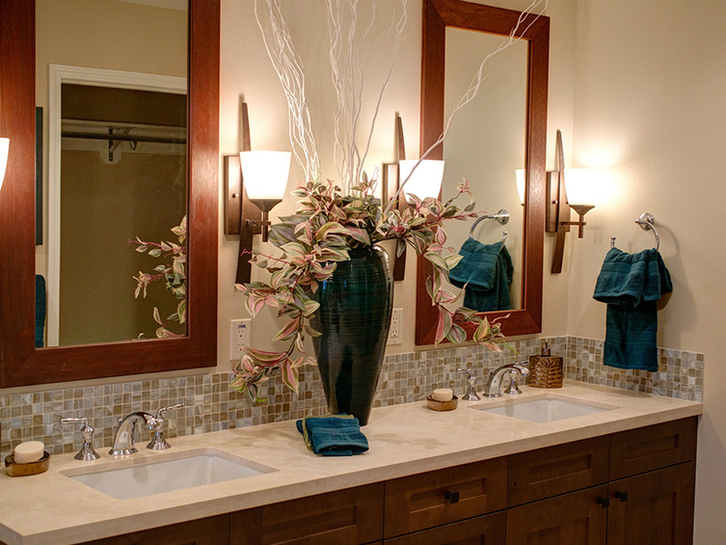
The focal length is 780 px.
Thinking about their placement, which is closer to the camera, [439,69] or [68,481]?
[68,481]

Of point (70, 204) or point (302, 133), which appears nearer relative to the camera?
point (70, 204)

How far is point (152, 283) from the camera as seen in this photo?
2.20 m

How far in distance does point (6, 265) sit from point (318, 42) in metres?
1.18

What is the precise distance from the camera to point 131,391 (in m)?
2.18

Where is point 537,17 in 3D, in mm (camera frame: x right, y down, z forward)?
(686, -1001, 3046)

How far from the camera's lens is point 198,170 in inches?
89.3

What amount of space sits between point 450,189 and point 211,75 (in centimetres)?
98

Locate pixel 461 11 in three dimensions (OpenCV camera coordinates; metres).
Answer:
(0.36, -0.95, 2.83)

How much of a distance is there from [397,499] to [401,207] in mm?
1058

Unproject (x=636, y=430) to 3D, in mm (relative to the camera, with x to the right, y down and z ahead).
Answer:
(920, 531, 2605)

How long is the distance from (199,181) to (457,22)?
3.88 ft

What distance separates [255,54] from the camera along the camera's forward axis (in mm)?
2385

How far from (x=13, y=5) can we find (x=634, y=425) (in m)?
2.22

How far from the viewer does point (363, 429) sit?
92.3 inches

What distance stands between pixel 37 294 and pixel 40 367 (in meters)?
0.19

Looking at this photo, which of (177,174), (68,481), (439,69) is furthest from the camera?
(439,69)

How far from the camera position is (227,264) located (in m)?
2.36

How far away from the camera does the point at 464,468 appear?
216 cm

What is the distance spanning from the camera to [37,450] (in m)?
1.89

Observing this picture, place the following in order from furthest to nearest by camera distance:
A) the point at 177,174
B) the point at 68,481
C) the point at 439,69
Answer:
the point at 439,69
the point at 177,174
the point at 68,481

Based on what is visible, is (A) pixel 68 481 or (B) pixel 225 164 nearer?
(A) pixel 68 481

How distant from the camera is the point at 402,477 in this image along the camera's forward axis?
80.0 inches
